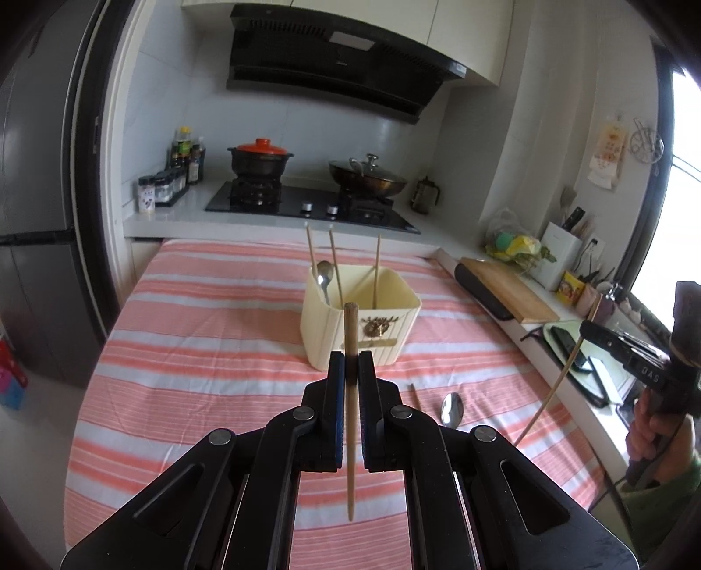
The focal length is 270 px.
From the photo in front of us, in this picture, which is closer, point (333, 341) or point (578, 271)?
point (333, 341)

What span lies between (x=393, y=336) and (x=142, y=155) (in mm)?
904

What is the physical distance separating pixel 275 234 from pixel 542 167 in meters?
1.085

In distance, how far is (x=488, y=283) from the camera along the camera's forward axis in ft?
2.294

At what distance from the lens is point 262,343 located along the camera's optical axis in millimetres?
428

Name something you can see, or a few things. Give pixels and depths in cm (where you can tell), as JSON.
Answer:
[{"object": "wooden chopstick", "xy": [351, 421]}, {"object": "cream utensil holder", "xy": [394, 303]}, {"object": "striped tabletop", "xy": [197, 342], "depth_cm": 38.9}]

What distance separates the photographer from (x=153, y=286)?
46.2cm

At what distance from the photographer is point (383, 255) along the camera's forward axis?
84.7cm

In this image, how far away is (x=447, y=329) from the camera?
1.926 ft

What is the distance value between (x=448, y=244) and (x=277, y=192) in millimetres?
663

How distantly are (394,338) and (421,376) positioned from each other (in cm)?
10.0

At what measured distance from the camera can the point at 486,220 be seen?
1.012 meters

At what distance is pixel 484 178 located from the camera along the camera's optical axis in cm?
95.8

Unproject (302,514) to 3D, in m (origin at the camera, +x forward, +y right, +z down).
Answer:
(0.220, -0.051, 0.249)

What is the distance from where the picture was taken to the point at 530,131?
0.811 meters

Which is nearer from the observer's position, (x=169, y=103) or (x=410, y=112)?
(x=169, y=103)

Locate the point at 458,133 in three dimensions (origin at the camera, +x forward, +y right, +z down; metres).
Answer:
(1.083, 0.536, -0.766)

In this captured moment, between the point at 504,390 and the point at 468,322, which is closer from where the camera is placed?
the point at 504,390
